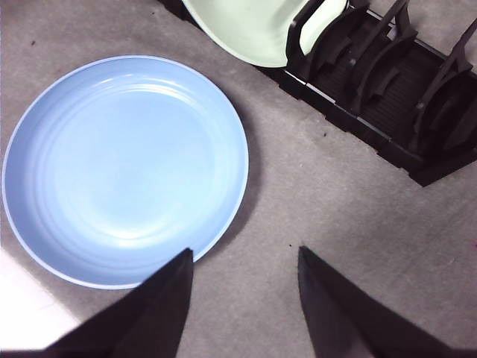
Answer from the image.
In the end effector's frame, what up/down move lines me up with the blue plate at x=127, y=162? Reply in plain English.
For the arm to point straight at the blue plate at x=127, y=162, its up/down shift in the gripper's own frame is 23 mm down.
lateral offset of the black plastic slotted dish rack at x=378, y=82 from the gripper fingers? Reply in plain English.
The lateral shift required before the jaws line up with the black plastic slotted dish rack is 123 mm right.
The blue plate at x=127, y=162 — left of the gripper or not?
yep
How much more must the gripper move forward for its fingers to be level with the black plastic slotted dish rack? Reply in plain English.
The along-axis distance from the fingertips to the black plastic slotted dish rack works out to 218 mm.
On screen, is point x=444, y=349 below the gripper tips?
Yep.
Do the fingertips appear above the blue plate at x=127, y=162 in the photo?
Nope.
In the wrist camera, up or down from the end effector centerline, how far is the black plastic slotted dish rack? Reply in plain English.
Seen from the wrist camera, the black plastic slotted dish rack sits off the gripper axis vertically, at 42 mm up.
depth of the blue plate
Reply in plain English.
Relative to the camera, the blue plate sits at a depth of 299 mm.
